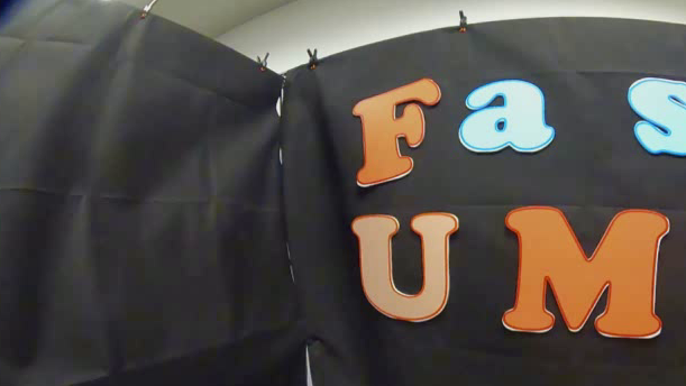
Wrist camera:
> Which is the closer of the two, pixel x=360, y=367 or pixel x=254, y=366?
pixel x=254, y=366
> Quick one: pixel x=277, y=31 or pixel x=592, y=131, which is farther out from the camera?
pixel x=277, y=31
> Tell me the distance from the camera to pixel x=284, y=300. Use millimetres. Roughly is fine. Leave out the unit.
1090
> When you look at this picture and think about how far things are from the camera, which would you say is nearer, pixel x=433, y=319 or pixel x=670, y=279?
pixel x=670, y=279
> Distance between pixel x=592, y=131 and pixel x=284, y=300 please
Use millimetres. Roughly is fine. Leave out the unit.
1022
